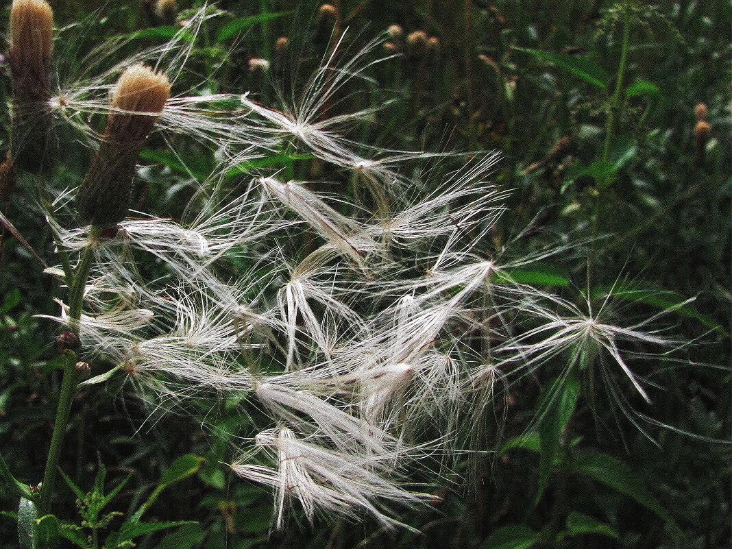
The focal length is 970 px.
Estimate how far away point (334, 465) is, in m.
0.134
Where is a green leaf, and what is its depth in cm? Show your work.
Pixel: (663, 303)
Edges: (598, 288), (731, 335)
Apparent size = √((731 - 598)² + (335 - 288)²) = 141 px
True size ≈ 2.3 cm
Distance = focal length · true size / apparent size = 970 · 2.3 / 141 = 15.8 cm
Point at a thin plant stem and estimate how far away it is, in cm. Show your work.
Pixel: (68, 374)
Edges: (44, 515), (93, 227)
Apparent size = √((93 - 44)² + (515 - 227)²) = 292 px
True size ≈ 3.8 cm
Distance = focal length · true size / apparent size = 970 · 3.8 / 292 = 12.6 cm
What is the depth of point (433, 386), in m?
0.139
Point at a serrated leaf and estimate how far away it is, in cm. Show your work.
Pixel: (554, 424)
Edges: (535, 504), (567, 375)
Apparent size = √((567 - 535)² + (504 - 375)²) = 133 px
True size ≈ 2.2 cm
Distance = focal length · true size / apparent size = 970 · 2.2 / 133 = 16.0 cm
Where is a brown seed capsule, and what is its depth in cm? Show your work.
Pixel: (121, 144)
Edges: (94, 224), (149, 68)
Apparent size = √((149 - 94)² + (224 - 68)²) = 165 px
True size ≈ 2.1 cm
Distance = focal length · true size / apparent size = 970 · 2.1 / 165 = 12.3 cm
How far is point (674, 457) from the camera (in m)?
0.204
